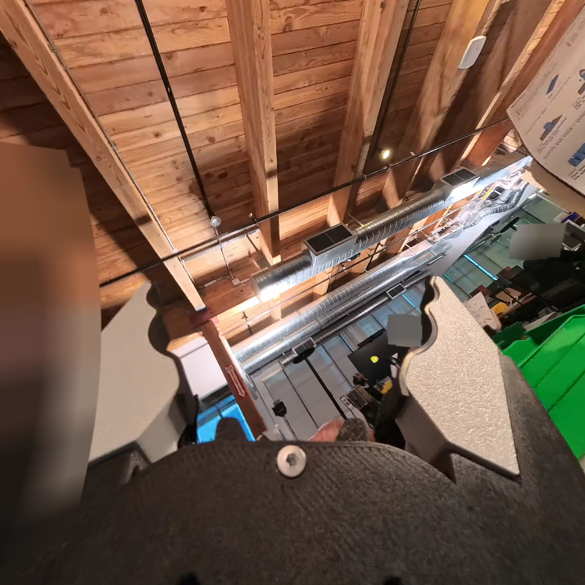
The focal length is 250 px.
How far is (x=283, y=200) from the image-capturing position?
127.26 inches

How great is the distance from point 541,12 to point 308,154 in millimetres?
3194

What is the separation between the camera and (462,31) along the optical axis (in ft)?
8.485

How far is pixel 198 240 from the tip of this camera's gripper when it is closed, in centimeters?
313.4

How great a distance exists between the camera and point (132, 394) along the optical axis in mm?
66

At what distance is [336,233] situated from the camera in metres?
3.337

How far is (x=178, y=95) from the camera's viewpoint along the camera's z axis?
6.195 feet

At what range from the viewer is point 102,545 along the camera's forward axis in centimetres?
4.0

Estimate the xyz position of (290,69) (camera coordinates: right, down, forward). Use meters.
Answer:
(-0.018, -1.975, 2.174)

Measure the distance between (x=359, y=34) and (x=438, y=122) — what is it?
164.8 centimetres

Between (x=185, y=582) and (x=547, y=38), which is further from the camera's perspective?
(x=547, y=38)

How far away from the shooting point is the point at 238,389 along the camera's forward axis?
9.793 feet

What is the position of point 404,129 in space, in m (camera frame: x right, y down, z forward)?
(1.625, -2.366, 3.553)

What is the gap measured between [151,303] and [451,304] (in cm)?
12.6

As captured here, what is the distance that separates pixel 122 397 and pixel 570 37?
0.996 m

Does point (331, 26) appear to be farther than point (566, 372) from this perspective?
Yes

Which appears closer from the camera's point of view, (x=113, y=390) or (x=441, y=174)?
(x=113, y=390)

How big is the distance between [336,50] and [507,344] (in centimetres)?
310.1

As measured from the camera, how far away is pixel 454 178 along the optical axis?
4.074 meters

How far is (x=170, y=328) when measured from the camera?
3.363m

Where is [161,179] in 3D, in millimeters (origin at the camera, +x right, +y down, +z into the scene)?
(-1206, -1038, 2256)

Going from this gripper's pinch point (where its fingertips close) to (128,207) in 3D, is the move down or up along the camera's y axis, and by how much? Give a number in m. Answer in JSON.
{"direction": "up", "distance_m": 0.654}

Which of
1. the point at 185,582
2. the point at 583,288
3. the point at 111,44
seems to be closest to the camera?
the point at 185,582

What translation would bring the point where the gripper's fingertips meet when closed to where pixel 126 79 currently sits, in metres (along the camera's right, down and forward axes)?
(-1.136, -1.440, 1.527)

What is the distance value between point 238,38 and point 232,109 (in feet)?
1.598

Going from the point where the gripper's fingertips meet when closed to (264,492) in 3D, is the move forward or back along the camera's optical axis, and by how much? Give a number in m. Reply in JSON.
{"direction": "back", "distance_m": 0.107}

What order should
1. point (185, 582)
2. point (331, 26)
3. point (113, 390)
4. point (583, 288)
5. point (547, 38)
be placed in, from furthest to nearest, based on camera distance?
point (547, 38) → point (583, 288) → point (331, 26) → point (113, 390) → point (185, 582)
